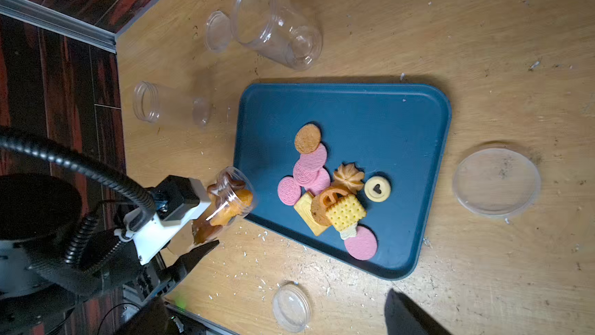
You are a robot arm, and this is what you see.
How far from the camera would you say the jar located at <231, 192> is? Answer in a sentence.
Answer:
The jar located at <231, 192> has a depth from the camera of 283 mm.
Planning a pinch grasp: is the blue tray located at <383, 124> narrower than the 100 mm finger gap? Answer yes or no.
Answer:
no
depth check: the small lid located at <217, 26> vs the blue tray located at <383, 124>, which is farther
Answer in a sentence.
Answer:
Out of the small lid located at <217, 26> and the blue tray located at <383, 124>, the one further from the camera is the small lid.
